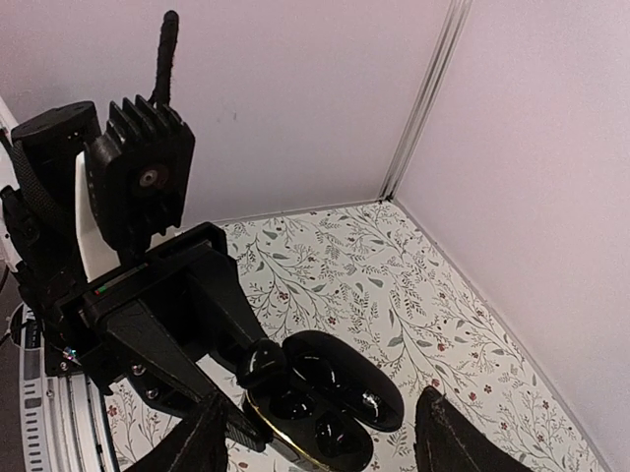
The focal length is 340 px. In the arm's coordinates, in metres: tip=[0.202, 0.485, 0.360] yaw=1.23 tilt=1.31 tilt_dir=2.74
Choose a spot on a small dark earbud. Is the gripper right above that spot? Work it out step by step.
Small dark earbud: pixel (263, 364)
Going straight down, the gripper lands at: (311, 419)
Offset right in the picture ≈ -0.018 m
Offset up in the picture ≈ 0.014 m
Picture right, in the arm's axes = (cos(yaw), sin(yaw)) = (cos(1.23), sin(1.23)) = (0.334, 0.942)
Picture up, in the arm's axes = (-sin(yaw), cos(yaw)) = (-0.942, 0.334)
Move = offset right × picture right + offset up × picture up = -0.018 × (0.334, 0.942) + 0.014 × (-0.942, 0.334) = (-0.019, -0.012) m
Goal = tip + move = (0.202, 0.485) + (-0.019, -0.012) = (0.183, 0.473) m
Distance to move = √((-0.019)² + (-0.012)²) = 0.022 m
Lined up (within 0.02 m)? 0.022 ≥ 0.02, so no
